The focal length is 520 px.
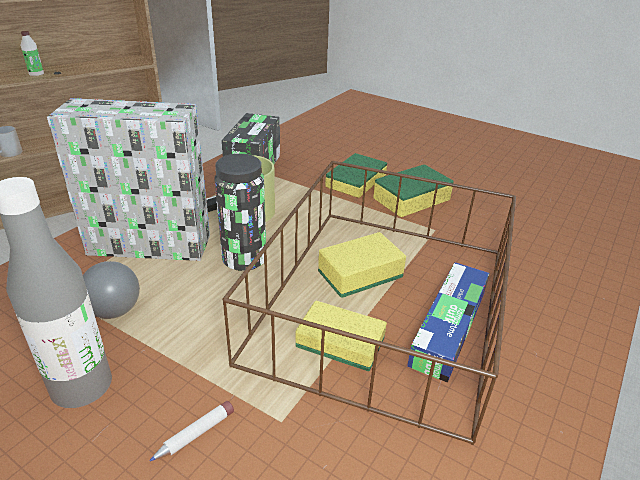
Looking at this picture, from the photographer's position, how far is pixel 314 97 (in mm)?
4001

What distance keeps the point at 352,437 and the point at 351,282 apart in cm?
20.5

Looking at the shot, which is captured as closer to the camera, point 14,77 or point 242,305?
point 242,305

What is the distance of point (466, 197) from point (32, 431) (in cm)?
69.7

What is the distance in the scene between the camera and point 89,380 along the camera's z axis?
1.637 feet

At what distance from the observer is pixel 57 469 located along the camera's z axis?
455 millimetres

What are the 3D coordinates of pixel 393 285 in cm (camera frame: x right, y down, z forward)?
(9.6, 6.0, 67.8)

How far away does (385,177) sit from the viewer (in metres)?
0.848

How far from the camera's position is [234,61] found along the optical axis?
157.62 inches

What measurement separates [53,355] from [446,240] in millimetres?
527

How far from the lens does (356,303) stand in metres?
0.646

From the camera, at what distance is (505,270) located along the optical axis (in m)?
0.552

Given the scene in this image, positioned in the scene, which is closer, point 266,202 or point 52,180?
point 266,202

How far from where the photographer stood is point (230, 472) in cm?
45.8

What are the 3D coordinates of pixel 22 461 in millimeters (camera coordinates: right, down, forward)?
(-265, 197, 460)

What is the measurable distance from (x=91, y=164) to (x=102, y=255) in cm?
13.9

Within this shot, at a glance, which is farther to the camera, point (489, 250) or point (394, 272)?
point (489, 250)
